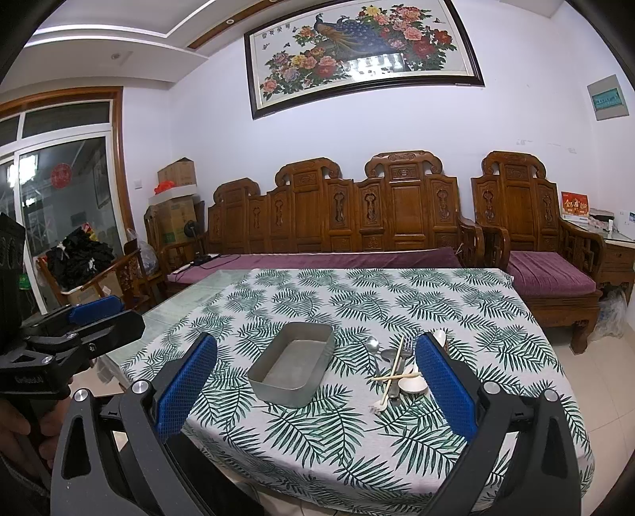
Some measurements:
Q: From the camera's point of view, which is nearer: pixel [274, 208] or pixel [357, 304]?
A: pixel [357, 304]
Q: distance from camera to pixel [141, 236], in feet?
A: 6.6
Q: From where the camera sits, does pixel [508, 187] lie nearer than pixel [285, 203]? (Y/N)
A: Y
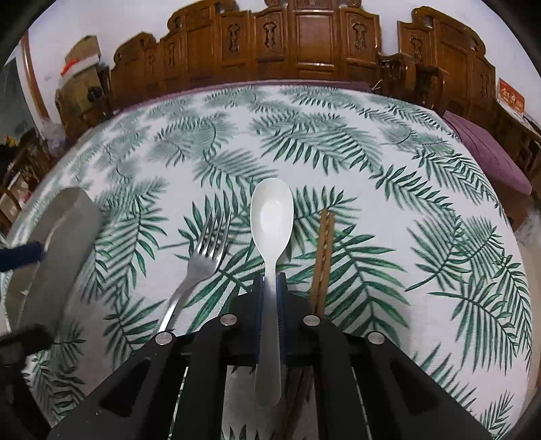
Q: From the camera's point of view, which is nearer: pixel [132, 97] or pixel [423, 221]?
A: pixel [423, 221]
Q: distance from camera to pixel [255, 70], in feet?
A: 3.1
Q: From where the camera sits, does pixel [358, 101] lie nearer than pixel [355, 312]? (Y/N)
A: N
